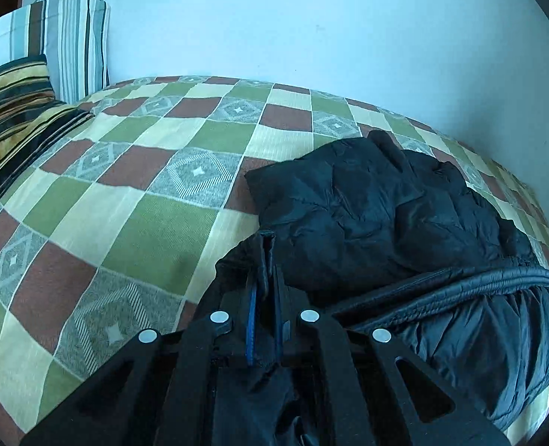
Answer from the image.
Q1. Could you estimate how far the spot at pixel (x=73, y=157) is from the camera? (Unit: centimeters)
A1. 28.5 centimetres

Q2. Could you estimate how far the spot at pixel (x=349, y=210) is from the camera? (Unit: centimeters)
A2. 22.3 centimetres

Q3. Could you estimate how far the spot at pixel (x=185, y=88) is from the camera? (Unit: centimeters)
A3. 51.5 centimetres

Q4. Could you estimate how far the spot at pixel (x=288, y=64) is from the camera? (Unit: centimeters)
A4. 58.6 centimetres

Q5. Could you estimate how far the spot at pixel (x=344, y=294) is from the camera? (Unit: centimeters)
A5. 17.1 centimetres

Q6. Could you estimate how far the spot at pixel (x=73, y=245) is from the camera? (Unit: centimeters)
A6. 18.0 centimetres

